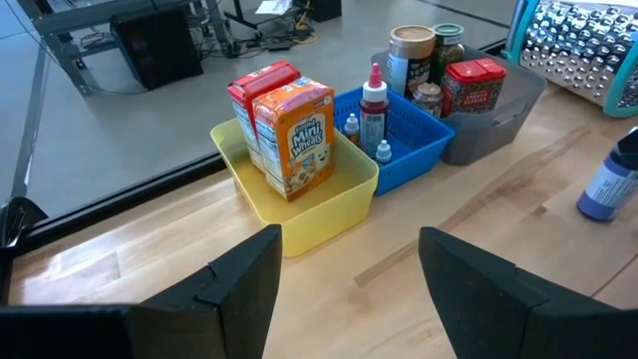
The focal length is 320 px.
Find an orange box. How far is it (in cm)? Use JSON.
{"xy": [293, 109], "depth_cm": 30.5}
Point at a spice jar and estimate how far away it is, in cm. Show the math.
Position in the image: (449, 53)
Opposite edges: (432, 52), (462, 55)
Apparent span = √((462 - 432)² + (55 - 52)²) = 30 px
True span ≈ 4.2 cm
Distance from the camera = focal length · true span / apparent span = 320 · 4.2 / 30 = 44.8 cm
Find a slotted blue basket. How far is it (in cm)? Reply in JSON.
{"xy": [420, 136], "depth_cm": 40.6}
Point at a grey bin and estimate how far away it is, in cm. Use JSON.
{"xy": [488, 130], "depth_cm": 36.7}
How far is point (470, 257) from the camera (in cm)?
8.0
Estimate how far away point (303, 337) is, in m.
0.27
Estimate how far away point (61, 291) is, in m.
0.32
